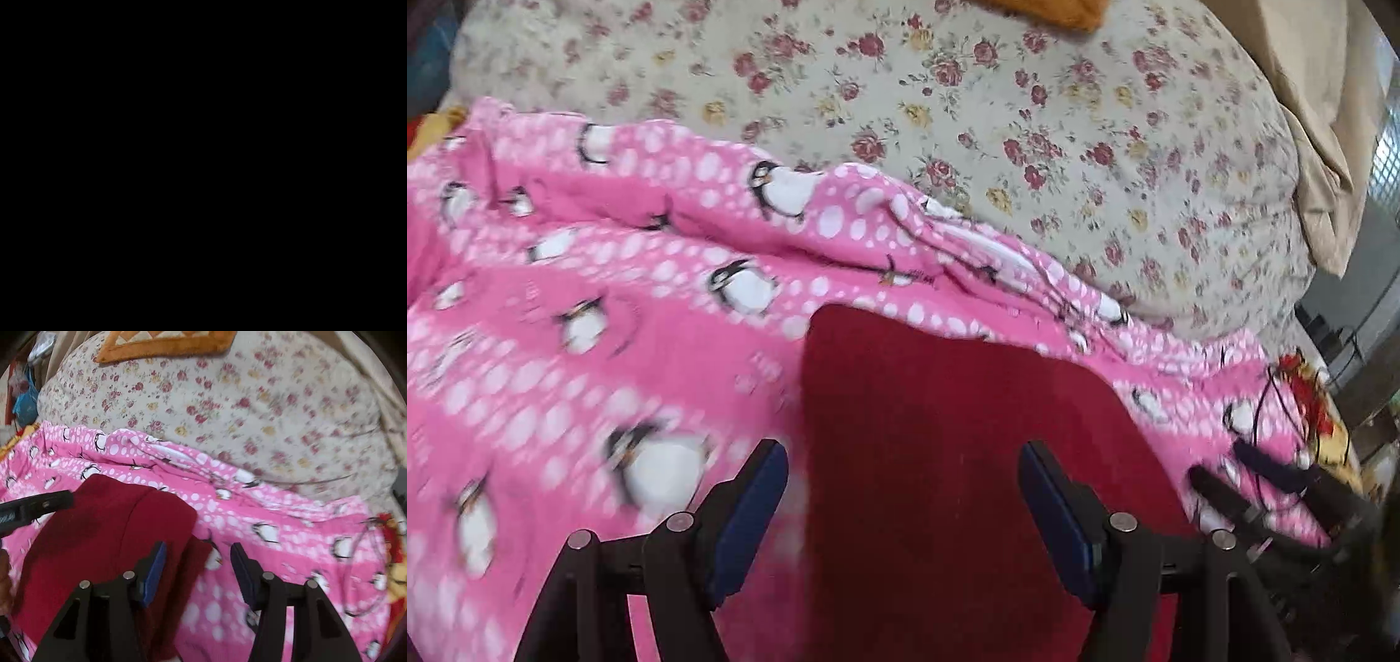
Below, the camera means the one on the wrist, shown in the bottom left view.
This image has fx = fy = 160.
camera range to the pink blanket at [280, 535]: 236 millimetres
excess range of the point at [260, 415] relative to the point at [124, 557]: 137 millimetres
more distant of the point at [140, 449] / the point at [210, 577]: the point at [140, 449]
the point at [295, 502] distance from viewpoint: 268 millimetres
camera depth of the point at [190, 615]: 130 millimetres
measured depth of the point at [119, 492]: 194 millimetres
